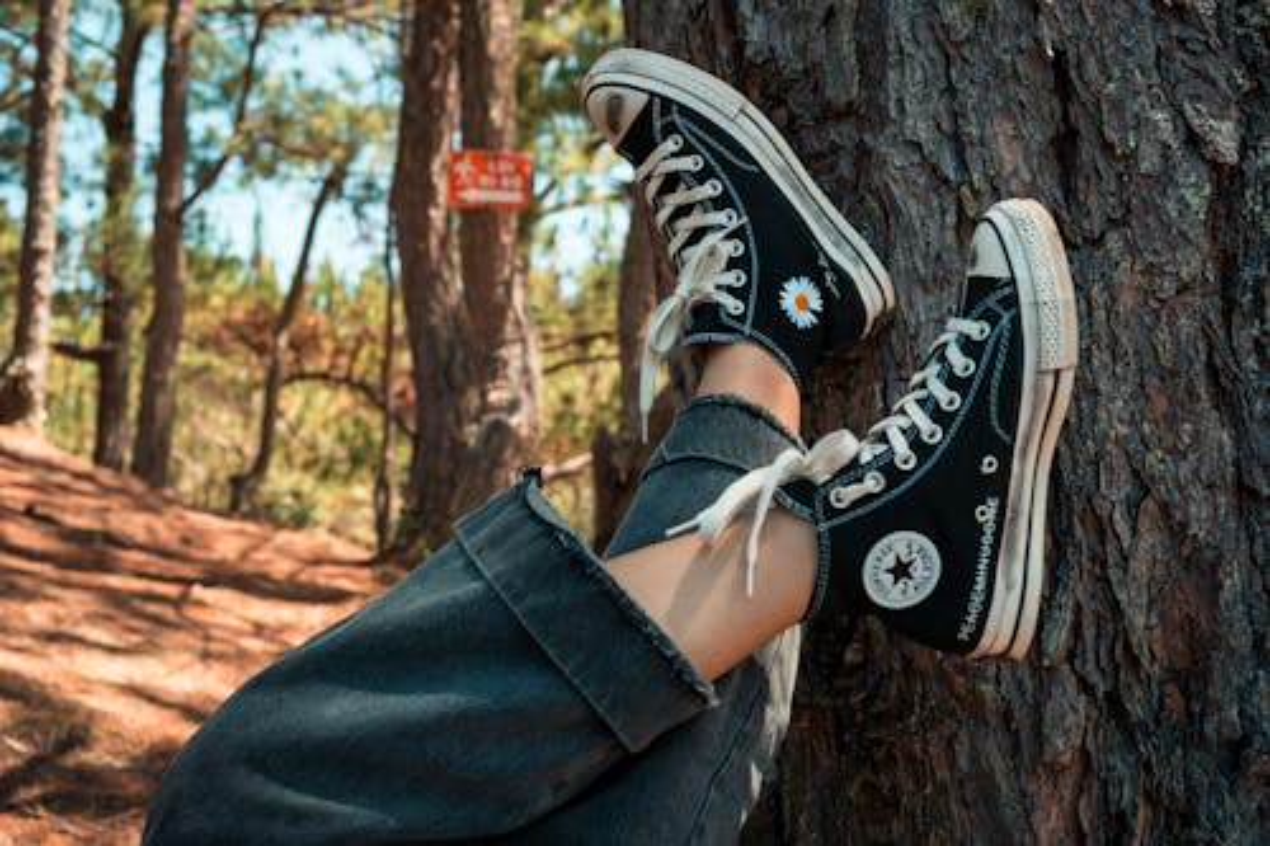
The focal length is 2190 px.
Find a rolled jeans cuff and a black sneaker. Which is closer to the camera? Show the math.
Rolled jeans cuff: pixel (582, 618), depth ≈ 117.7 cm
Black sneaker: pixel (948, 461), depth ≈ 129.7 cm
Depths: 117.7 < 129.7
Closer: rolled jeans cuff
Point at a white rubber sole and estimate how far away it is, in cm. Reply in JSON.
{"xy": [1032, 420], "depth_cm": 128.0}
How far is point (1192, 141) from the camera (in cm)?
128.2
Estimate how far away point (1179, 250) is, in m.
1.282
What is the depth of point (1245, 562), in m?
1.266
